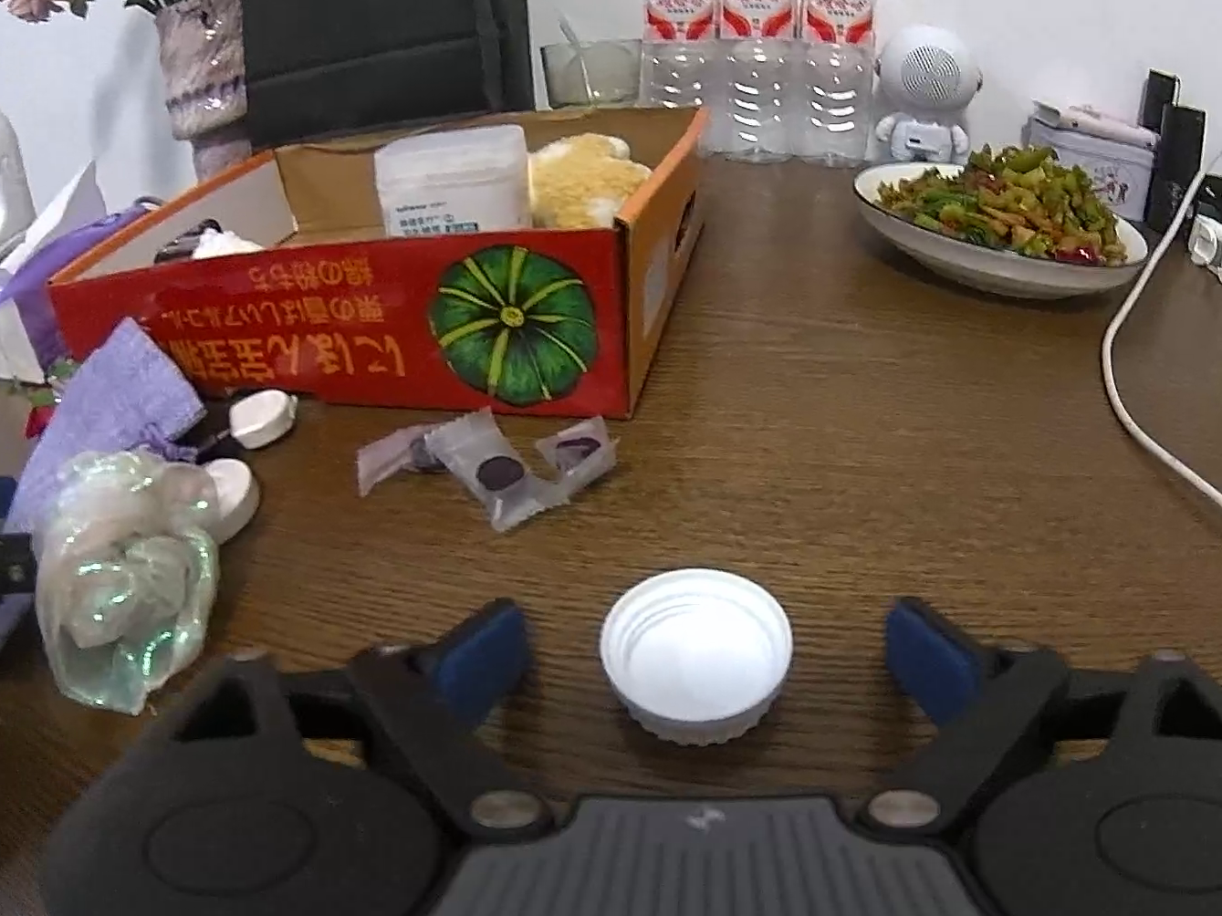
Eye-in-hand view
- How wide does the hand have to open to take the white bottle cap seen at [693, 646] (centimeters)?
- 4.0 cm.
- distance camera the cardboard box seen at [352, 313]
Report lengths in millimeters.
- 214 mm.
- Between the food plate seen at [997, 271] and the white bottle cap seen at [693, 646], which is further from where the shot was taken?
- The food plate.
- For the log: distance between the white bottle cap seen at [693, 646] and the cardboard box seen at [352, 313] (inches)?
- 6.7 in.
